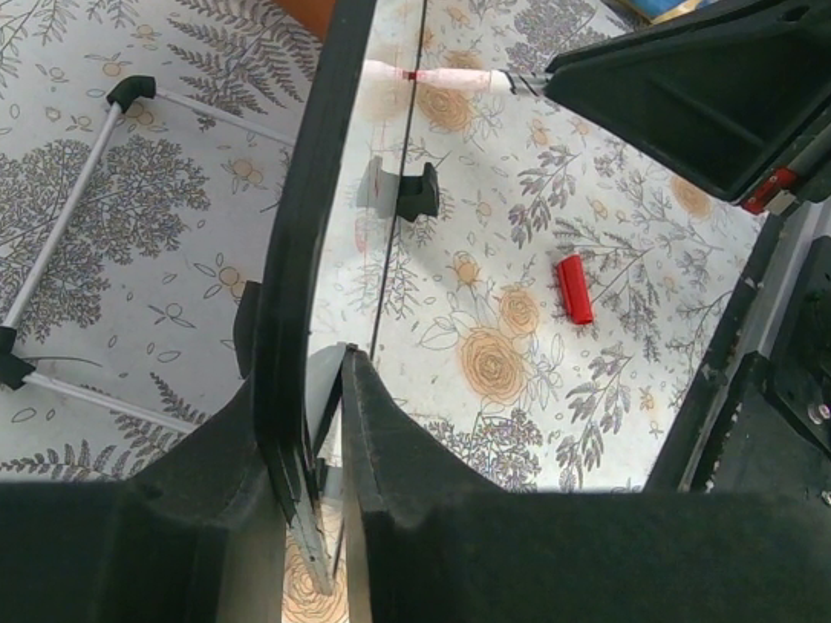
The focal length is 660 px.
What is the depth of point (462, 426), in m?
0.32
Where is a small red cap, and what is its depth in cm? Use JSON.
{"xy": [573, 283], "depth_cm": 38.3}
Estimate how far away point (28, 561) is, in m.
0.03
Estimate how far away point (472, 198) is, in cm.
38.8
